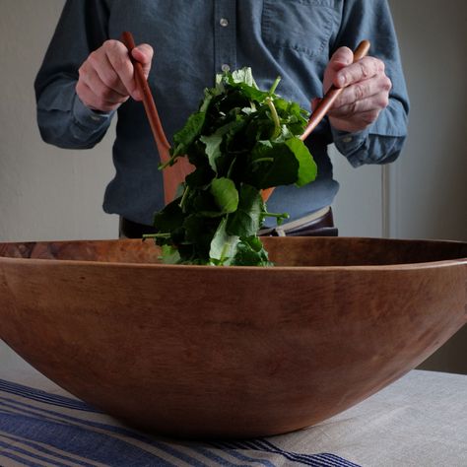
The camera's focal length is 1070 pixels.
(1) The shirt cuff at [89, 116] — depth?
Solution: It's 1.68 m away.
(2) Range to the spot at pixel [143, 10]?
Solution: The camera is 1.73 m from the spot at pixel [143, 10].
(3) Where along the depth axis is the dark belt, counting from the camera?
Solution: I'd estimate 1.72 m.
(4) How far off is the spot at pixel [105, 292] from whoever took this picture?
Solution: The camera is 0.98 m from the spot at pixel [105, 292].
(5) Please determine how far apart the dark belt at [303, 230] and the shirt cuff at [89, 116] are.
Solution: Close to 0.39 m.
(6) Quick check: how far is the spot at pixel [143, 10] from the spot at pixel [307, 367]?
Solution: It's about 0.90 m.
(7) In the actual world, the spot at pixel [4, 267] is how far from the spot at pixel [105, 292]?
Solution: Around 0.12 m, point to point.
